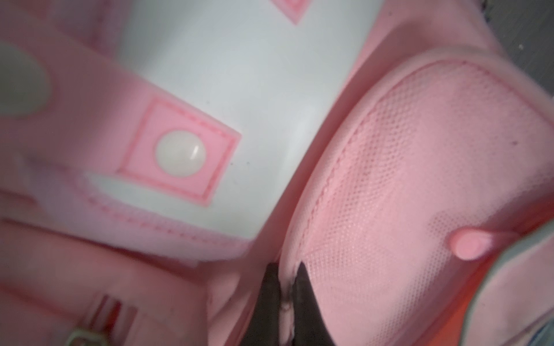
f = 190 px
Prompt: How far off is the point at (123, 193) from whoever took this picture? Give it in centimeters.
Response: The camera is 5.5 cm from the point at (123, 193).

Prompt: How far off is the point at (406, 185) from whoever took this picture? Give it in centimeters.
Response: The camera is 8.9 cm from the point at (406, 185).

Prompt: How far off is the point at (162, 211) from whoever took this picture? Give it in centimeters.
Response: The camera is 6.1 cm from the point at (162, 211).

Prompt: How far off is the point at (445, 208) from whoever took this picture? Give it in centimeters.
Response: The camera is 9.9 cm from the point at (445, 208).

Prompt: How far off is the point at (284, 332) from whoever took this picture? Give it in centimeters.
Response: The camera is 7.8 cm from the point at (284, 332).

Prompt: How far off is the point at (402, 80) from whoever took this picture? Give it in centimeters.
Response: The camera is 6.9 cm from the point at (402, 80).

